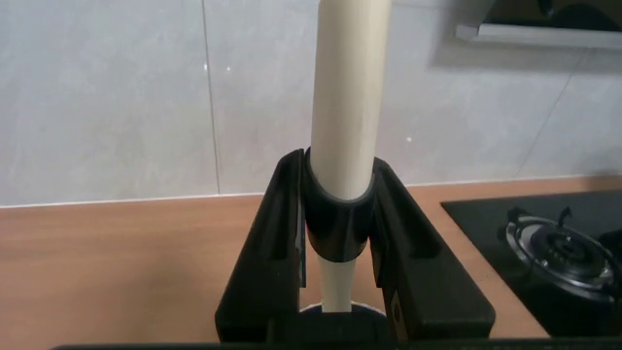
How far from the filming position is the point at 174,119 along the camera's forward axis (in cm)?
60.5

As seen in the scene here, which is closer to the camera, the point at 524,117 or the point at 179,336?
the point at 179,336

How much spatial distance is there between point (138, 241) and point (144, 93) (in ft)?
0.88

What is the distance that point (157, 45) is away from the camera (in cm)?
52.5

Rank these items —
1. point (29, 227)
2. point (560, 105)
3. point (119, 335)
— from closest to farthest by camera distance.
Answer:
point (119, 335), point (29, 227), point (560, 105)

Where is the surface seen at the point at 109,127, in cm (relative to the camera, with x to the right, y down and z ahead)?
(-37.8, -9.9, 58.6)

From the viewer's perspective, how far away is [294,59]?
592 mm

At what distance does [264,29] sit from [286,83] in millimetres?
104

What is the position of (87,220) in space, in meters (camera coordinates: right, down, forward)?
(-0.418, 0.075, 0.584)

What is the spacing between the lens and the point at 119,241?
0.56 metres

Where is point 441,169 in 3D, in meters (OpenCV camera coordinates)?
(0.327, -0.026, 0.779)

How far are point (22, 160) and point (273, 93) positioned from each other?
0.49m

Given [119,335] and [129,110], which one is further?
[129,110]

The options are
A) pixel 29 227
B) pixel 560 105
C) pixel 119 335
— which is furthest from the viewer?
pixel 560 105

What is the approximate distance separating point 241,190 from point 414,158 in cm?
41.5

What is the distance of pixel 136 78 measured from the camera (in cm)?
54.7

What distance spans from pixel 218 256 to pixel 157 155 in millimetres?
252

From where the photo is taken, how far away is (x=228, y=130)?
0.65 m

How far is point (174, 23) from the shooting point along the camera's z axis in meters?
0.51

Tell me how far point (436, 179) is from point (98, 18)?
0.76 meters

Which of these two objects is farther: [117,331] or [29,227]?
[29,227]

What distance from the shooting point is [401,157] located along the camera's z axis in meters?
0.74

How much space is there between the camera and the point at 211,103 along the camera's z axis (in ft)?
1.98
